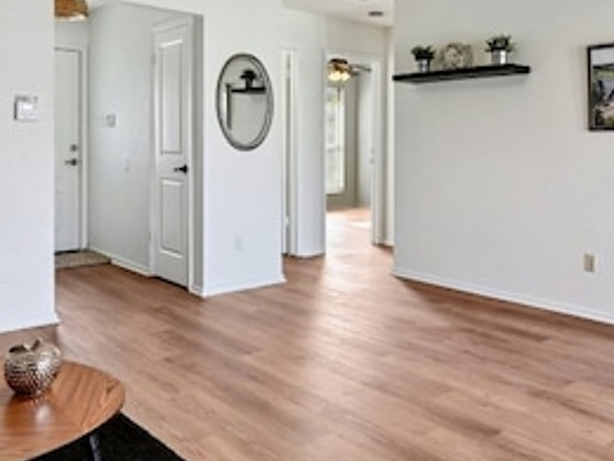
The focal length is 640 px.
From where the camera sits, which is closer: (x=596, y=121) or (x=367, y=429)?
(x=367, y=429)

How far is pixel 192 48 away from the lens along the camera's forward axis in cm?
476

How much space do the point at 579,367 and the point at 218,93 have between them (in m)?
3.04

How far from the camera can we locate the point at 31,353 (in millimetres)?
1963

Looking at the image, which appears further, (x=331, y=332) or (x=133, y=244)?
(x=133, y=244)

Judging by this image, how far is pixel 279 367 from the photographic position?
3.41m

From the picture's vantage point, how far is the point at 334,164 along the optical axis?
10.0 m

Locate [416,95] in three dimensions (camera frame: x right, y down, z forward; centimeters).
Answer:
(89, -110, 503)

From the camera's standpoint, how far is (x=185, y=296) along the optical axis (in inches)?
193

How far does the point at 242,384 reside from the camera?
3.21 metres

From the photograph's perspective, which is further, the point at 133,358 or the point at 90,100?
the point at 90,100

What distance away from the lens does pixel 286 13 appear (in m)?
5.95

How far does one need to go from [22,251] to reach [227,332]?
4.44 feet

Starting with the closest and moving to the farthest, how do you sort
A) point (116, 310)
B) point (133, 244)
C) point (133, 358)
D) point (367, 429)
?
1. point (367, 429)
2. point (133, 358)
3. point (116, 310)
4. point (133, 244)

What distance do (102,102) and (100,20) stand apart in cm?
80

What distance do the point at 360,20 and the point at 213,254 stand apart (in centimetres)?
317

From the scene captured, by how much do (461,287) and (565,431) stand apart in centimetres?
231

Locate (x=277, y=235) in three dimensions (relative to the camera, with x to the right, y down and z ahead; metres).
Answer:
(-0.22, 0.01, 5.27)

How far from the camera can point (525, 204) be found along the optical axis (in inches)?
174

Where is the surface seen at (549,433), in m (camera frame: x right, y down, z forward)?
(0.96, 0.78, 2.63)

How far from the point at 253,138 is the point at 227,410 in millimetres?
2591

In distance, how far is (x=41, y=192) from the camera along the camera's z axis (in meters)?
4.11

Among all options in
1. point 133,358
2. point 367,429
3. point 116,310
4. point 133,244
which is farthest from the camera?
point 133,244
